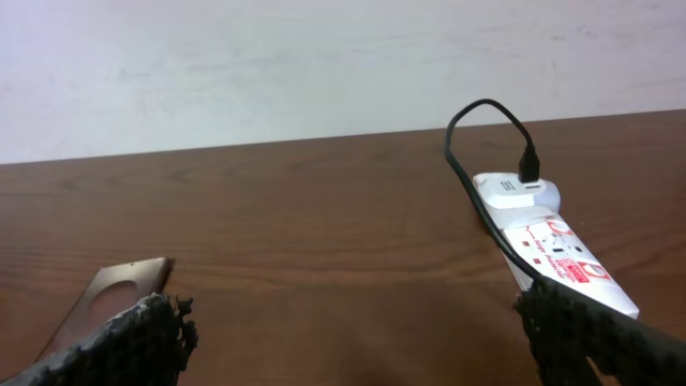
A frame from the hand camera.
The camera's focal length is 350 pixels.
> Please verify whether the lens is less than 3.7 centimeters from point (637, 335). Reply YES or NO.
NO
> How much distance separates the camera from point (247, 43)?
54.2 centimeters
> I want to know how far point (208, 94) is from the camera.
58.9 centimeters
